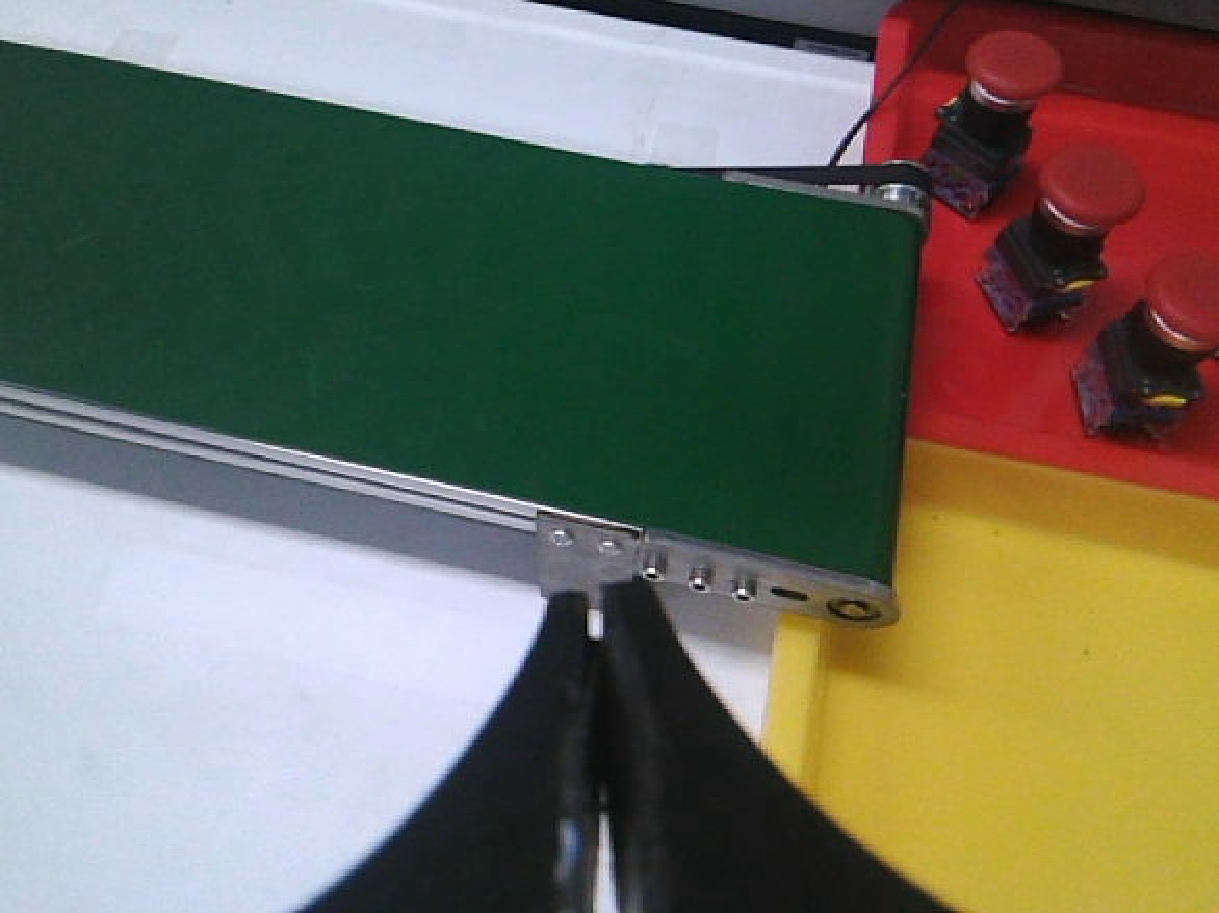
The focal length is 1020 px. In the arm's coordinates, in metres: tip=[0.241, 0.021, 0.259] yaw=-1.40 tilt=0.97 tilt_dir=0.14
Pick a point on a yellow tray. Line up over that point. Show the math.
Yellow tray: at (1045, 745)
Where the gripper would land: below the picture
Gap right in the picture ≈ 0.153 m
Gap up in the picture ≈ 0.058 m
Picture right, in the arm's axes = (cos(yaw), sin(yaw)) = (cos(-1.40), sin(-1.40)) = (0.170, -0.985)
Picture up, in the arm's axes = (-sin(yaw), cos(yaw)) = (0.985, 0.170)
Move = gap right × picture right + gap up × picture up = 0.153 × (0.170, -0.985) + 0.058 × (0.985, 0.170) = (0.083, -0.141) m
New position = tip + move = (0.241, 0.021) + (0.083, -0.141) = (0.324, -0.120) m
Length of the move = √(0.083² + (-0.141)²) = 0.164 m
Lined up before moving (within 0.02 m)? 0.164 ≥ 0.02, so no
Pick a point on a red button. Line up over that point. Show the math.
Red button: at (1012, 65)
Where the gripper would land: below the picture
Gap right in the picture ≈ 0.171 m
Gap up in the picture ≈ 0.301 m
Picture right, in the arm's axes = (cos(yaw), sin(yaw)) = (cos(-1.40), sin(-1.40)) = (0.170, -0.985)
Picture up, in the arm's axes = (-sin(yaw), cos(yaw)) = (0.985, 0.170)
Move = gap right × picture right + gap up × picture up = 0.171 × (0.170, -0.985) + 0.301 × (0.985, 0.170) = (0.326, -0.117) m
New position = tip + move = (0.241, 0.021) + (0.326, -0.117) = (0.567, -0.096) m
Length of the move = √(0.326² + (-0.117)²) = 0.346 m
Lined up before moving (within 0.02 m)? 0.346 ≥ 0.02, so no
